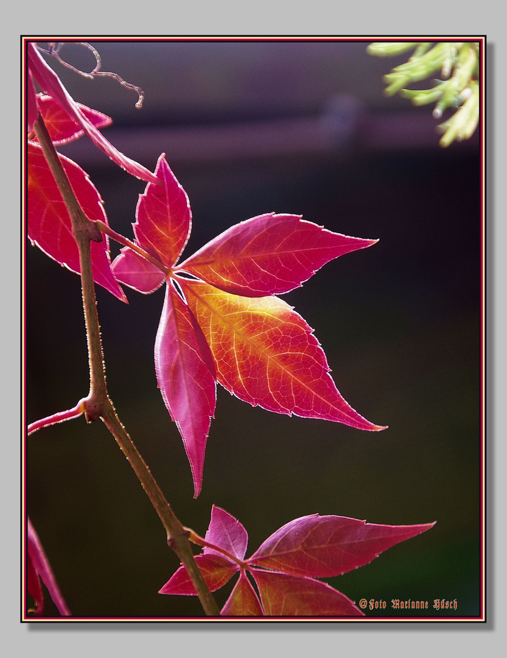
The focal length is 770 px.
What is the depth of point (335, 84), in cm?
30.7
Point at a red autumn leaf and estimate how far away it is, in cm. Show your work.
Position in the image: (233, 319)
Opposite edges: (159, 158), (291, 413)
Size in pixels = √((291 − 159)² + (413 − 158)²) = 287 px
Actual size ≈ 8.6 cm
Distance = focal length × actual size / size in pixels = 770 × 8.6 / 287 = 23.1 cm
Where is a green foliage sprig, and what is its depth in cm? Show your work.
Position in the image: (444, 89)
Opposite edges: (374, 42), (477, 116)
Size in pixels = √((477 − 374)² + (116 − 42)²) = 127 px
Actual size ≈ 5.1 cm
Distance = focal length × actual size / size in pixels = 770 × 5.1 / 127 = 30.9 cm
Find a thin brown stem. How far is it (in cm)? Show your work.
Position in the image: (97, 375)
Opposite edges: (38, 122), (207, 612)
Size in pixels = √((207 − 38)² + (612 − 122)²) = 518 px
Actual size ≈ 13.8 cm
Distance = focal length × actual size / size in pixels = 770 × 13.8 / 518 = 20.5 cm
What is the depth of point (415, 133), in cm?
32.4
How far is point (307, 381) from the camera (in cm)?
23.3
